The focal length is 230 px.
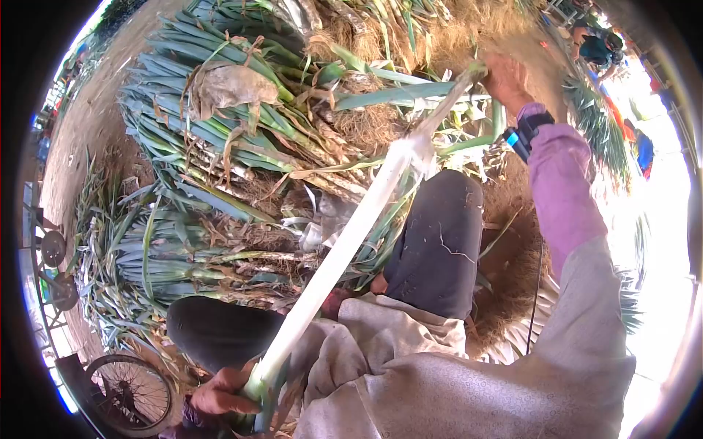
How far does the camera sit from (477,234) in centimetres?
38.4

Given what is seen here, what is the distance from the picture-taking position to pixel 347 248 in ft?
0.761

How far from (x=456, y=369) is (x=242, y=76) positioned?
605mm

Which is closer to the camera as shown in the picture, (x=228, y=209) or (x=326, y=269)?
(x=326, y=269)

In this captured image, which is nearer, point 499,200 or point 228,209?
point 228,209

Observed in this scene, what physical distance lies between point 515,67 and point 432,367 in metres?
0.459

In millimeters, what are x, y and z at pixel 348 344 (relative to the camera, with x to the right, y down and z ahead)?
(-22, 193, 332)

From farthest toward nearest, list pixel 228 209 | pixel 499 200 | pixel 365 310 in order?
pixel 499 200
pixel 228 209
pixel 365 310

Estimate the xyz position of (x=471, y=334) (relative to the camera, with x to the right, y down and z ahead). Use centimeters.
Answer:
(41.7, 41.0, 71.5)

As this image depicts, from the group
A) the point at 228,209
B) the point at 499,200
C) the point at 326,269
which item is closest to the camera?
the point at 326,269

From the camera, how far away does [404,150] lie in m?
0.235

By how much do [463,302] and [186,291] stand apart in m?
0.811

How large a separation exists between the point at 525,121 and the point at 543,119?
3.1 cm

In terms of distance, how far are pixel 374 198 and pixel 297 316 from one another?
0.150 metres

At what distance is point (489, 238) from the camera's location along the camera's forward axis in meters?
0.745

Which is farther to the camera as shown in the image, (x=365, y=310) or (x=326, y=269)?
(x=365, y=310)

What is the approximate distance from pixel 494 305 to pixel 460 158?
0.551 metres

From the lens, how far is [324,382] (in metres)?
0.287

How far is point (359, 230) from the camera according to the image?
23.3 cm

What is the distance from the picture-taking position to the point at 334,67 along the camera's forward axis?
462 mm

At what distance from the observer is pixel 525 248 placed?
2.409 ft

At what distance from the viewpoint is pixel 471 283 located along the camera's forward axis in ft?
1.241

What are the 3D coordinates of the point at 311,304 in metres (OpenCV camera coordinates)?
(-0.053, 0.082, 0.222)
